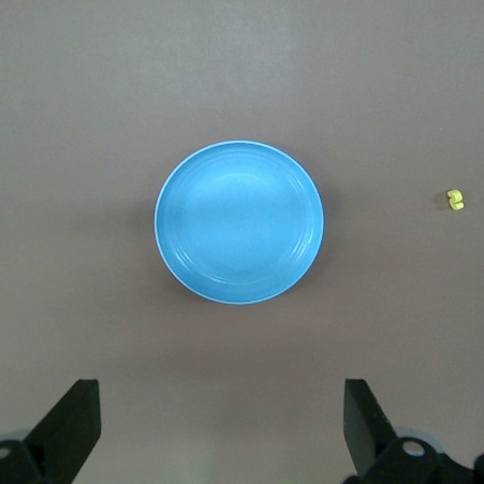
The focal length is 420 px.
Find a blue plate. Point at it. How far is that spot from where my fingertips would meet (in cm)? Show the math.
Where the fingertips would meet: at (223, 388), depth ≈ 16.4 cm
Blue plate: at (239, 218), depth ≈ 50.1 cm
Forward = object depth - fingertip depth = 50.1 - 16.4 = 33.7 cm
Right of the fingertips ≈ -0.1 cm
Down from the fingertips ≈ -7.8 cm
Straight-line distance = sqrt(forward^2 + right^2 + down^2) = sqrt(33.7^2 + (-0.1)^2 + (-7.8)^2) = 34.6 cm
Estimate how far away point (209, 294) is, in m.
0.505
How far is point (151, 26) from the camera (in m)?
0.447
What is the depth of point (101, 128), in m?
0.470
